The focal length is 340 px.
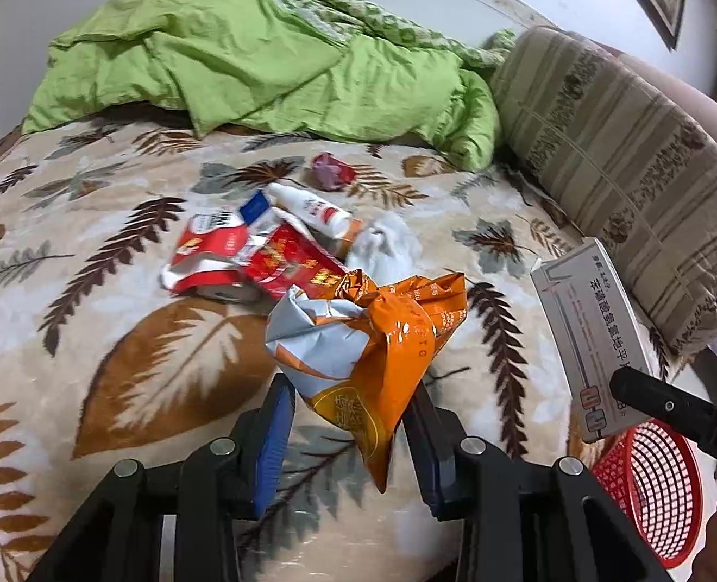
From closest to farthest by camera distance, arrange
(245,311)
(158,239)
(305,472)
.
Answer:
1. (305,472)
2. (245,311)
3. (158,239)

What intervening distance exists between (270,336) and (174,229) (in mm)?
272

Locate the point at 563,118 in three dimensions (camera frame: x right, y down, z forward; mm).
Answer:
(443, -371, 549)

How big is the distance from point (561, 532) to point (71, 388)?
26.2 cm

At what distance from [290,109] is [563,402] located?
2.114 feet

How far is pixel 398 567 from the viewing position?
0.149m

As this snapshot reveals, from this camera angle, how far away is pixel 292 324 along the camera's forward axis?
0.325ft

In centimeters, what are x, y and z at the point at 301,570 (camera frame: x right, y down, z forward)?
(-3.1, 15.6, 13.6)

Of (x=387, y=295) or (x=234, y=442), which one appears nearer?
(x=234, y=442)

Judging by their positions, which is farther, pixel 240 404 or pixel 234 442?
pixel 240 404

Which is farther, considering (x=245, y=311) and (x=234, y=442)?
(x=245, y=311)

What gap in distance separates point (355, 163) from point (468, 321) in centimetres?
35.6

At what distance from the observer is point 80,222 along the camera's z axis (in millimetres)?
269

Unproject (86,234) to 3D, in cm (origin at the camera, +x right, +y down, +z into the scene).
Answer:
(-28.5, -6.1, 26.1)

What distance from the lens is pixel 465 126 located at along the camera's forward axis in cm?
66.8

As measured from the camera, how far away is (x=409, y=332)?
0.320 ft

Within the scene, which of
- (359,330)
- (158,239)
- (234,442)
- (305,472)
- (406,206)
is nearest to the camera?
(234,442)

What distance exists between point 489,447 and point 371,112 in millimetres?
670

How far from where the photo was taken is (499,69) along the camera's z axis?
64.7 cm

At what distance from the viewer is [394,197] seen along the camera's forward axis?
0.472 meters

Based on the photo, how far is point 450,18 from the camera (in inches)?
30.89

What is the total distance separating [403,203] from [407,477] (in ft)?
1.221

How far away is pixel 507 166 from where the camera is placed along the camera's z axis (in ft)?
2.598
